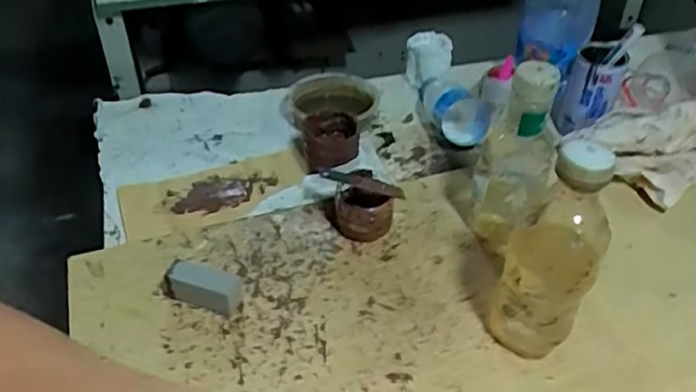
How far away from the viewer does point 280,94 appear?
2.799ft

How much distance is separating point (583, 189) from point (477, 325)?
19.5 centimetres

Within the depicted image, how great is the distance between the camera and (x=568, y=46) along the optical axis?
84.8 centimetres

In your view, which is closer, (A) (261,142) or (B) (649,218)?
(B) (649,218)

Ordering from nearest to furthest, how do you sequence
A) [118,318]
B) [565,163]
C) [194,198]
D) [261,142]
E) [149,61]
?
[565,163] < [118,318] < [194,198] < [261,142] < [149,61]

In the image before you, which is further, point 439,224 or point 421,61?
point 421,61

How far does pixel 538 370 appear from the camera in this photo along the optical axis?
1.800 feet

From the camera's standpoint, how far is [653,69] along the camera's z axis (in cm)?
88.6

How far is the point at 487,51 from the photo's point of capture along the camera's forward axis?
118.9cm

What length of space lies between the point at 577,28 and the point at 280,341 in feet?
1.956

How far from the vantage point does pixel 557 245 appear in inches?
18.96

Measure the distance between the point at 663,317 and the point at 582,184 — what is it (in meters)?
0.241

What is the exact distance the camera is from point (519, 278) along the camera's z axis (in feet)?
1.646

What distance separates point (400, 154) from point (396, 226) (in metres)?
0.152

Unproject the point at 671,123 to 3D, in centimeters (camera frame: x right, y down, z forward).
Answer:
(39.6, -8.9, 74.3)

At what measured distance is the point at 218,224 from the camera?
0.665 metres

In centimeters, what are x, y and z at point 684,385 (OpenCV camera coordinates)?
(30.1, 16.9, 54.3)

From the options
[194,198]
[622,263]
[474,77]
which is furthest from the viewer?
[474,77]

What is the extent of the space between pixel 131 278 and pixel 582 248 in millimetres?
421

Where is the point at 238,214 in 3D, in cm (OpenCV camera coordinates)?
(-12.3, 2.1, 68.4)

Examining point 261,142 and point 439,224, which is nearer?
point 439,224

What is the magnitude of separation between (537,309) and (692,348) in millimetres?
181

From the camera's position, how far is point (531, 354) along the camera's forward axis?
1.828ft
